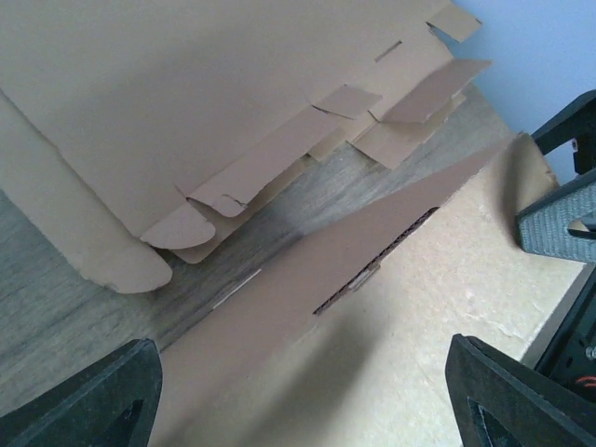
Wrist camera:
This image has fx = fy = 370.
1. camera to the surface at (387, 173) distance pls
approx. 44.5 centimeters
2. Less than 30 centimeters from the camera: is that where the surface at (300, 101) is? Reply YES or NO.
NO
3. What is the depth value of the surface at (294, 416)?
approx. 10.1 centimeters
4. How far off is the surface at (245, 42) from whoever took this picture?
approx. 41.2 centimeters
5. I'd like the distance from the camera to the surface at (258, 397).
approx. 10.0 centimeters
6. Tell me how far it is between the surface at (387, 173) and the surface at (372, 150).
approx. 3.4 centimeters
